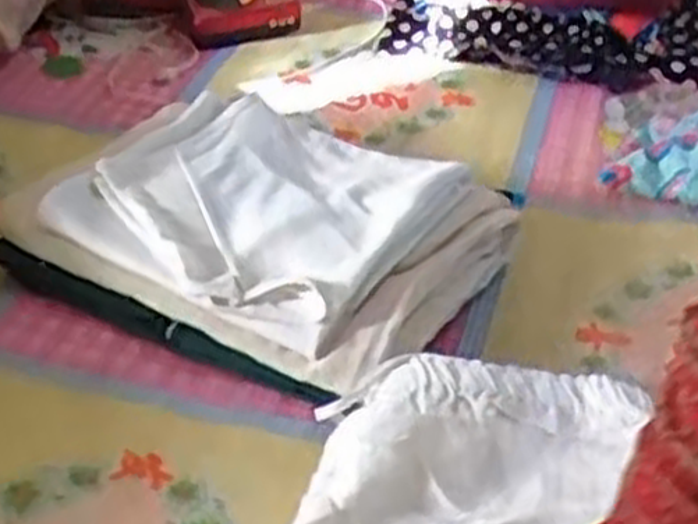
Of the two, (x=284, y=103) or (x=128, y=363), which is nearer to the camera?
(x=128, y=363)

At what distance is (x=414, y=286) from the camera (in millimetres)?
758

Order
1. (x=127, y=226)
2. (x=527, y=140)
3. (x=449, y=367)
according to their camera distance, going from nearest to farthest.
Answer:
(x=449, y=367) < (x=127, y=226) < (x=527, y=140)

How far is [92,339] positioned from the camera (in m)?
0.754

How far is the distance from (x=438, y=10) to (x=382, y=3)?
131 mm

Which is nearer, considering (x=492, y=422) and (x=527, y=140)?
(x=492, y=422)

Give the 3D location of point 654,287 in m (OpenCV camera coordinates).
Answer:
(0.224, 0.018, 0.828)

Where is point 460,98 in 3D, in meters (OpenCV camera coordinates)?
(0.107, -0.158, 1.062)

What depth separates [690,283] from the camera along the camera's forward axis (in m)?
0.824

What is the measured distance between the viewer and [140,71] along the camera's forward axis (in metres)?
1.101

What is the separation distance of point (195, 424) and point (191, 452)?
0.073 ft

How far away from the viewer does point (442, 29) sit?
112.1 centimetres

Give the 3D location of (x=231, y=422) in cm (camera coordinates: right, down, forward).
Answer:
(-7.4, 10.2, 70.0)

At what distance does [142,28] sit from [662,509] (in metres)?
0.905

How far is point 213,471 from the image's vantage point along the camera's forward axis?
0.667 metres

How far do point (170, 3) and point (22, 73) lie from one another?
0.200m

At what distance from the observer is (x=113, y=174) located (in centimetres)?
82.0

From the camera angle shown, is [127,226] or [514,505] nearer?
[514,505]

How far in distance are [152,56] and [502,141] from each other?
0.373 m

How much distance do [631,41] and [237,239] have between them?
51.7cm

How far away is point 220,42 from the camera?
1.134 metres

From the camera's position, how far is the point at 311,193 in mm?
827

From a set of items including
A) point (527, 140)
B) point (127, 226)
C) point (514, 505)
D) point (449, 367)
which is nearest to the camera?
point (514, 505)
